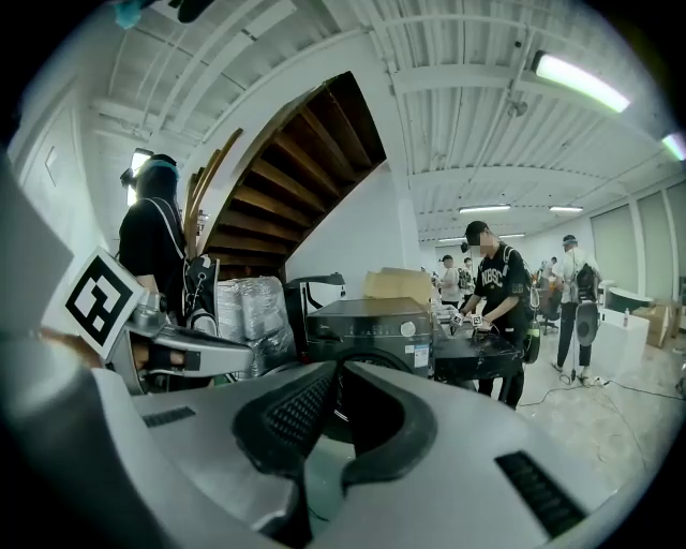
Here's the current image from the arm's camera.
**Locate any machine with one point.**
371,320

